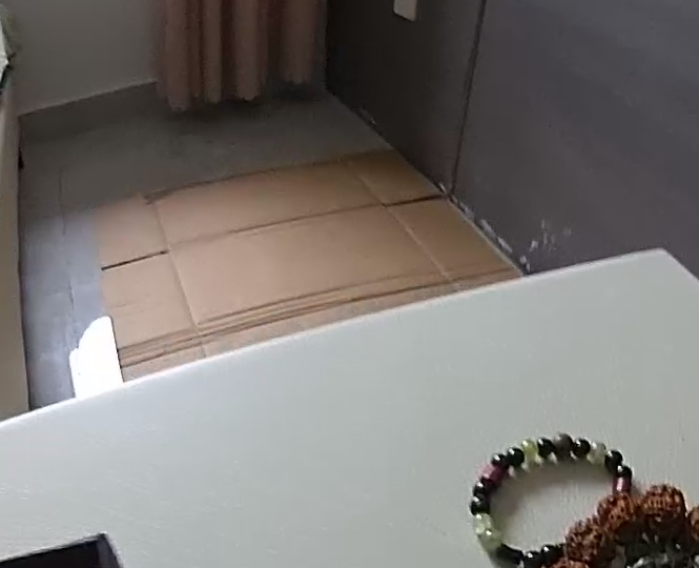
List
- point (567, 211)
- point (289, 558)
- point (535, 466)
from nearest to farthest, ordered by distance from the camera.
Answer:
point (289, 558)
point (535, 466)
point (567, 211)

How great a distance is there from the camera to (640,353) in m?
0.299

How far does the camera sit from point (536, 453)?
0.799ft

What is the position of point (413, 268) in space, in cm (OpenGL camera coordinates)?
(10.9, 2.7, -111.5)

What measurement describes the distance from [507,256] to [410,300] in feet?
0.769

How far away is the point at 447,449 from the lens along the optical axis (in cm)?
24.9

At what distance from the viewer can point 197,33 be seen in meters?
1.456

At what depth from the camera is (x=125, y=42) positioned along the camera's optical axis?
1.537 m

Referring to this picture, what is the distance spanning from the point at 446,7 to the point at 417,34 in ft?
0.412

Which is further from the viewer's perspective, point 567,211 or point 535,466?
point 567,211

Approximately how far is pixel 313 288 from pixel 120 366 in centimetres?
33.4

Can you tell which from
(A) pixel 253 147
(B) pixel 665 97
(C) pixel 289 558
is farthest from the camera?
(A) pixel 253 147

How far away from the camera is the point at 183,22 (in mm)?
1415

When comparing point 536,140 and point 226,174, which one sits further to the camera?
point 226,174

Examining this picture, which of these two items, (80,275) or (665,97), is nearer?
(665,97)

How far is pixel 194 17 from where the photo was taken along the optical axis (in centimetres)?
142.9

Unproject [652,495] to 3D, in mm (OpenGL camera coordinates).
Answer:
(109, -72, -206)

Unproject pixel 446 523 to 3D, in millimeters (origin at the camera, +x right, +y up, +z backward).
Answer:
(35, -86, -221)

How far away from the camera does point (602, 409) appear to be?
0.882ft

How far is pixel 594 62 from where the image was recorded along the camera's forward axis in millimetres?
859

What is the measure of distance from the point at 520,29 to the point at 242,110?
870mm

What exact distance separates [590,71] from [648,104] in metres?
0.121

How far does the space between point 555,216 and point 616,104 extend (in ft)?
0.771
